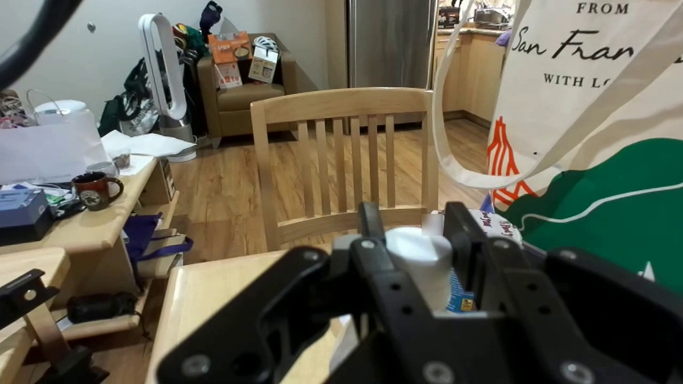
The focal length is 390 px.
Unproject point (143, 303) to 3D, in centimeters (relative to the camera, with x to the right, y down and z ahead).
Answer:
(-67.9, 37.6, 132.7)

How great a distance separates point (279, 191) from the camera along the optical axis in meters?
2.292

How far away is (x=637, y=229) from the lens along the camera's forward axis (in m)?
0.355

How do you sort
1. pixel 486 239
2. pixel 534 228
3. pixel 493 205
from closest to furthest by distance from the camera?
pixel 486 239
pixel 534 228
pixel 493 205

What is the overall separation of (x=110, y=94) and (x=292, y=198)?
1.862 meters

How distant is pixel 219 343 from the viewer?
0.280 feet

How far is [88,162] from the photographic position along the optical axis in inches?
58.48

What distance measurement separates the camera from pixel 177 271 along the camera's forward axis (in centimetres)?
47.4

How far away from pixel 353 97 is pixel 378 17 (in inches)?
89.25

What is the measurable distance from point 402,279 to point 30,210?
1381 mm

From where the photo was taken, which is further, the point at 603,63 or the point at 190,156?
the point at 190,156

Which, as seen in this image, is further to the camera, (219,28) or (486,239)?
(219,28)

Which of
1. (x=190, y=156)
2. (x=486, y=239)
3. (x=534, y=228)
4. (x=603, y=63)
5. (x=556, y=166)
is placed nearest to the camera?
(x=486, y=239)

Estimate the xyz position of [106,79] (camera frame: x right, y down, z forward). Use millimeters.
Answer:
(-1794, -860, 2961)

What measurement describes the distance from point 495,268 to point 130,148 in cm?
194.9

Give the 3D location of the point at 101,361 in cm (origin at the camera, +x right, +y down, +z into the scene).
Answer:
(-77.1, 53.8, 124.5)

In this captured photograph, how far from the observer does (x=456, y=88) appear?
125.58 inches

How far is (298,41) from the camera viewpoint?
328.5 cm

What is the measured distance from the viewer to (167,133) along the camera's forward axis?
2.631m

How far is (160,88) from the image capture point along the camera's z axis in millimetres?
2555

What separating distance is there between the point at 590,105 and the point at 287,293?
350 mm

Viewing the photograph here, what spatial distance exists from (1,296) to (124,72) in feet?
10.359

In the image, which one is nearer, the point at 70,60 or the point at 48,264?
the point at 48,264
